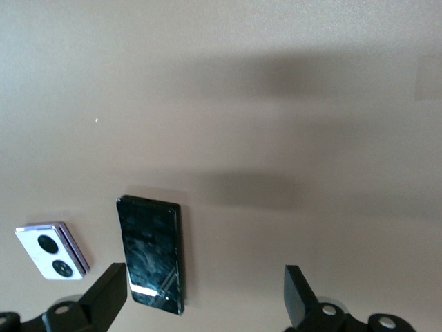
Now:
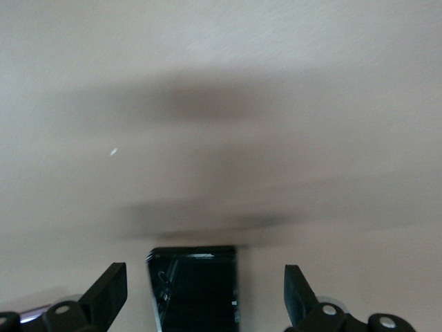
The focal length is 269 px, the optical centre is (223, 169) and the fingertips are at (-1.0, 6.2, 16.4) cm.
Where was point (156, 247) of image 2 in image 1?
[125, 195]
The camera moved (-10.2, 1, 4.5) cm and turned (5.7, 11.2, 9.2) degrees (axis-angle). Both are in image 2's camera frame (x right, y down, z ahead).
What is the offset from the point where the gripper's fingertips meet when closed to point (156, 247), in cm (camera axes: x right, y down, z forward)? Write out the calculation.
Same point in image 1: (125, 195)
Lens distortion: small
Corrected for the turn = (125, 195) rotated by (-5.7, -11.2, -9.2) degrees = (66, 248)
Shift in x = 66 - 156 = -90 px
Pixels from centre = 66 - 223 = -157 px
Depth = (focal length × move right - pixels from centre × move ahead) / shift = (269 × (-10.2) - (-157) × 4.5) / (-90) = (-2743.8 - (-706.5)) / (-90) = -2037.3 / (-90) = 22.6 cm
Right of the camera = (x - centre x) × depth / focal length = (156 - 223) × 22.6 / 269 = -5.6 cm
Down from the camera = (y - centre y) × depth / focal length = (247 - 169) × 22.6 / 269 = 6.6 cm
Offset = (right, down, depth) - fingertips = (-5.6, 6.6, 22.6) - (-1.0, 6.2, 16.4) = (-4.6, 0.4, 6.2) cm
Between the fingers? no
